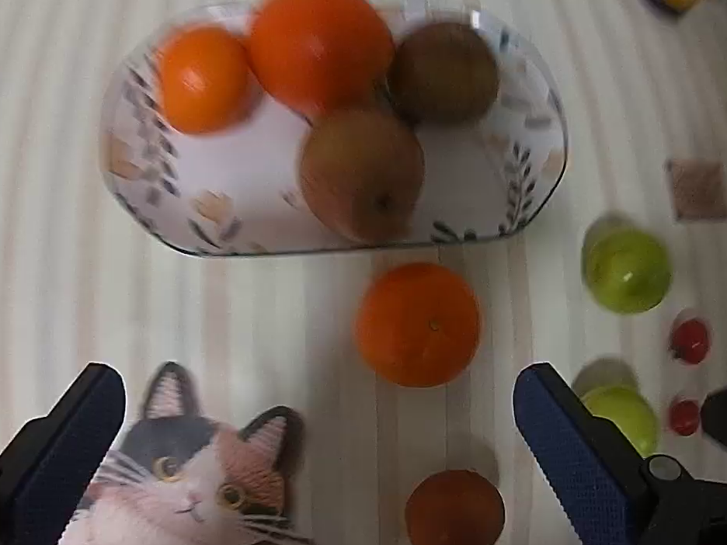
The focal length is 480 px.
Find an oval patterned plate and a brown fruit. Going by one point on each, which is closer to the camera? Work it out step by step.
Oval patterned plate: pixel (211, 195), depth ~ 26.8 cm
Brown fruit: pixel (362, 164), depth ~ 20.6 cm
Compare the depths: 20.6 < 26.8
Closer to the camera: brown fruit
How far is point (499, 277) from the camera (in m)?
0.27
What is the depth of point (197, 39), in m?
0.23
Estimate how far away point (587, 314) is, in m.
0.27
